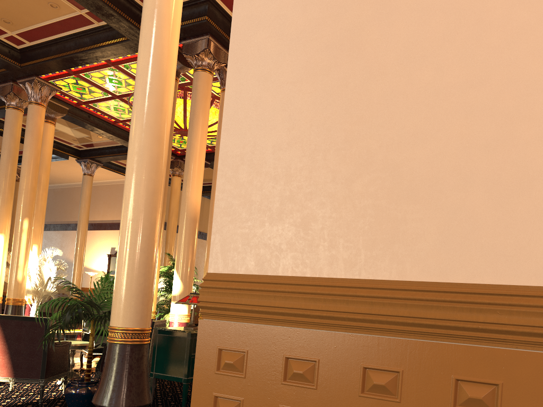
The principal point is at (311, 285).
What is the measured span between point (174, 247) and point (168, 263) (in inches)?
22.8

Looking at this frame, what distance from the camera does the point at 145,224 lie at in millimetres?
4113

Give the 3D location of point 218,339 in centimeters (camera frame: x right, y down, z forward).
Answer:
(-37, 23, 193)

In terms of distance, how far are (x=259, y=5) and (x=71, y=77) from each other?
11.0m

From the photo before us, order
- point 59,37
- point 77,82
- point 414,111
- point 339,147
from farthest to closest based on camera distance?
point 77,82 > point 59,37 > point 339,147 > point 414,111

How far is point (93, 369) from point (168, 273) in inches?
107

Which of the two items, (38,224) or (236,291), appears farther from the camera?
(38,224)

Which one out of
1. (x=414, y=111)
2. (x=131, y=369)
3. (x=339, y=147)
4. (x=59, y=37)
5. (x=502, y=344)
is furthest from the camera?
(x=59, y=37)

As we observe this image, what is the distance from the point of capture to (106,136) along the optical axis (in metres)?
14.0

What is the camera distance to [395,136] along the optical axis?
1682mm

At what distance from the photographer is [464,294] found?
60.0 inches

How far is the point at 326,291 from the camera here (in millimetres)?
1728

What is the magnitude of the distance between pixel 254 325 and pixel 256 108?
919 mm

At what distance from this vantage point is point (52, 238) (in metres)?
22.6

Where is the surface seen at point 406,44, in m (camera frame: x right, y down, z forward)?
(0.35, -0.89, 1.69)

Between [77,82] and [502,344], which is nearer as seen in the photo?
[502,344]

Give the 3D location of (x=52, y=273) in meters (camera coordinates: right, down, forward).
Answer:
(-6.40, -0.31, 11.53)

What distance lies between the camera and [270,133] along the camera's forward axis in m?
1.92

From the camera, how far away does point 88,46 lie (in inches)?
354

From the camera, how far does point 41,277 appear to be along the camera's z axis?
35.5 feet

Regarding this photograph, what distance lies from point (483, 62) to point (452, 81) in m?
0.11

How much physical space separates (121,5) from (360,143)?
8.11 metres

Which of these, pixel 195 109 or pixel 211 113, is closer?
pixel 195 109
